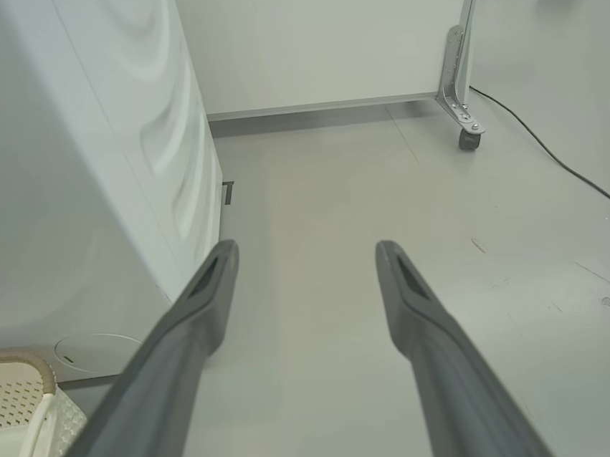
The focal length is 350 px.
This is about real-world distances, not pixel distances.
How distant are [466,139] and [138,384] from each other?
0.88m

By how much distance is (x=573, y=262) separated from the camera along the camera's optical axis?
0.58 metres

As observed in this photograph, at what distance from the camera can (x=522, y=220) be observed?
660mm

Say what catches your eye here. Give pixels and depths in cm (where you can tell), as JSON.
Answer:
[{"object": "black cable", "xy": [587, 181]}, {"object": "castor", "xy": [469, 137], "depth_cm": 80.1}]

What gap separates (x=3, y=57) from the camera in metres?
0.19

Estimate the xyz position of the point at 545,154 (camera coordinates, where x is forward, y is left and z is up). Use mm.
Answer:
(816, -546, 169)

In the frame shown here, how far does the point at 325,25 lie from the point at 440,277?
1.905 feet

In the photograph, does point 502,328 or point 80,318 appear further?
point 502,328

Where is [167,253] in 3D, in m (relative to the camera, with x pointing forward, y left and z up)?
(0.365, 0.147, -0.026)

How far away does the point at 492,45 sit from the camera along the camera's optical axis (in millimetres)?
1372

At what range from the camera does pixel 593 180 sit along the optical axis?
0.73 meters

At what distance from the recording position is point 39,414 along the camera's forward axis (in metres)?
0.29

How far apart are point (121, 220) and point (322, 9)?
678 millimetres

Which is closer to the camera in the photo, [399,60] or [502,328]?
[502,328]

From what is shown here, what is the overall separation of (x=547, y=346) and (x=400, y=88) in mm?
658

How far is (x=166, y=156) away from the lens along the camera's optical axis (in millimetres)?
417

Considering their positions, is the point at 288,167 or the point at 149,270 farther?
the point at 288,167

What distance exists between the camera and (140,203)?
0.32m
